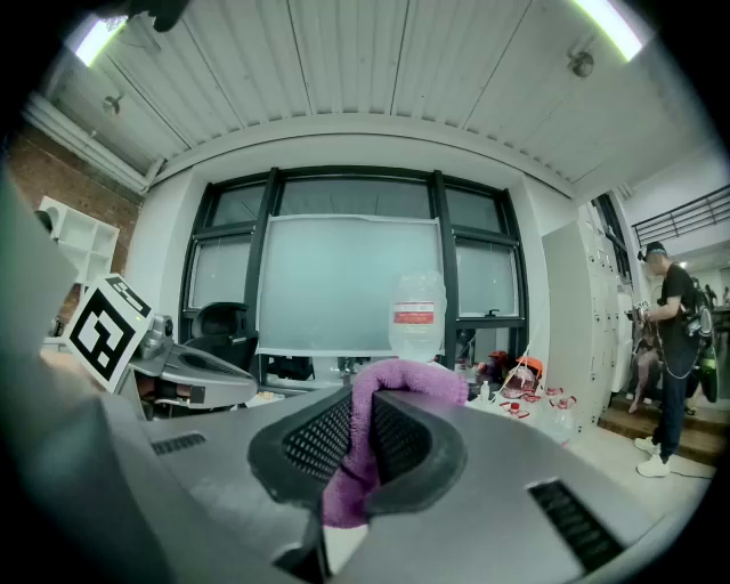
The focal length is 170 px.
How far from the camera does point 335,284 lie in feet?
4.602

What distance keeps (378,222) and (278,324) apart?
1.237 m

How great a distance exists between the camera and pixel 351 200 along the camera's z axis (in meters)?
1.547

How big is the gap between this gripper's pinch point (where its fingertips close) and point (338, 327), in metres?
1.302

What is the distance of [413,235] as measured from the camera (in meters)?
1.471

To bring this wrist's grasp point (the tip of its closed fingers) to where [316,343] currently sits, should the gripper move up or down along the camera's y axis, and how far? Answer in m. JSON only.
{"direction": "down", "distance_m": 0.319}

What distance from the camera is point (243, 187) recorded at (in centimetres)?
152.2

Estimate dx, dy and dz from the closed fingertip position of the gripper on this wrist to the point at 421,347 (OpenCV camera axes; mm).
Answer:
(258, 167, 634)

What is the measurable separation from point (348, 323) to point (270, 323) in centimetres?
66.9

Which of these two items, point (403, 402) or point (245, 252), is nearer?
point (403, 402)

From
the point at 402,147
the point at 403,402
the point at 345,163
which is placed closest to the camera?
the point at 403,402

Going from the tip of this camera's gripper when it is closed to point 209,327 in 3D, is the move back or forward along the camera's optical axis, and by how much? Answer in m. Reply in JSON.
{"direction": "forward", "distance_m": 0.447}

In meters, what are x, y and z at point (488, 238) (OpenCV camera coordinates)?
(1.175, -0.569, 1.397)

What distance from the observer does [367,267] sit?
142.5cm

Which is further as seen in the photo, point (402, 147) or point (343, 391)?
point (402, 147)

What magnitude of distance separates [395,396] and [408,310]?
27.88 inches

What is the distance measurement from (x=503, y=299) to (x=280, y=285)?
2.088 meters

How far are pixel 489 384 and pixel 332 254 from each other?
1899mm

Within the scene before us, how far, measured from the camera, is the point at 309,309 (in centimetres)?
137.8

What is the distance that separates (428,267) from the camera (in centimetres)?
144.6

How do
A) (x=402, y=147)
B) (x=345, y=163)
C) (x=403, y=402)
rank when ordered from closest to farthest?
(x=403, y=402), (x=402, y=147), (x=345, y=163)

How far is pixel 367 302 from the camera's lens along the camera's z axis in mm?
1402

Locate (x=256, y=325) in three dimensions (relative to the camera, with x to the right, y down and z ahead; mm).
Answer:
(-929, 231, 1313)

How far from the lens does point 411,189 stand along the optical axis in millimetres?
1597

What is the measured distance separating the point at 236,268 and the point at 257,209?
659mm

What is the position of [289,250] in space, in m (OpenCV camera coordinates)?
(-0.673, -0.424, 1.416)

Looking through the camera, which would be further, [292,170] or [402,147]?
[292,170]
